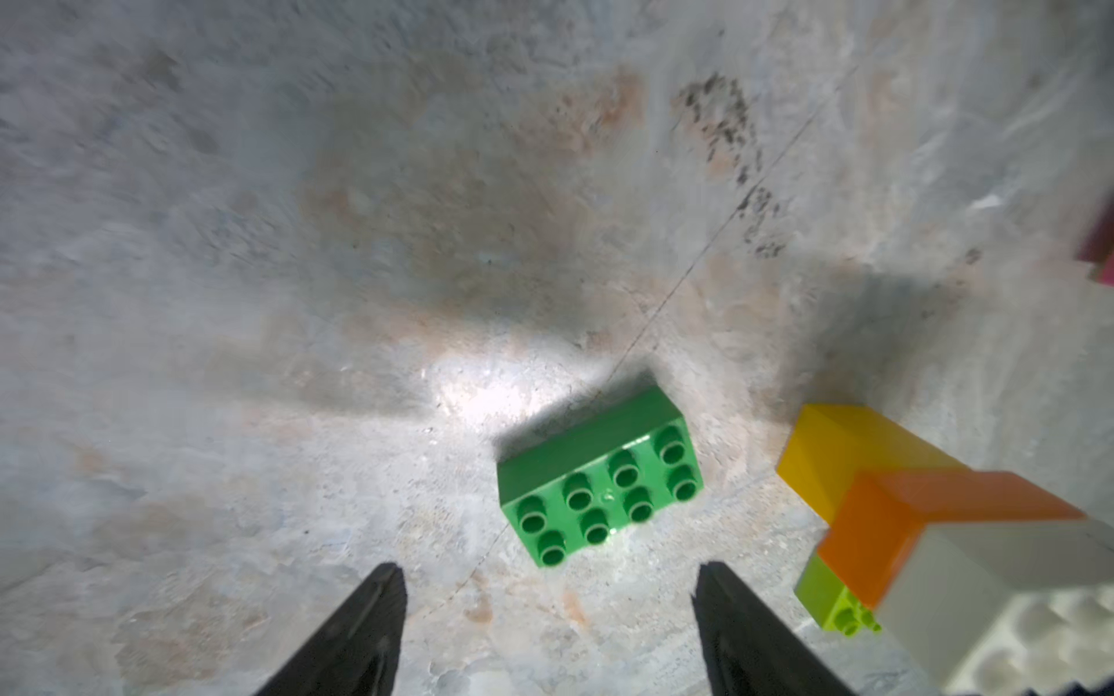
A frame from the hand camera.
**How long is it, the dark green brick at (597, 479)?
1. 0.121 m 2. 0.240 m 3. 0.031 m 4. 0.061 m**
4.

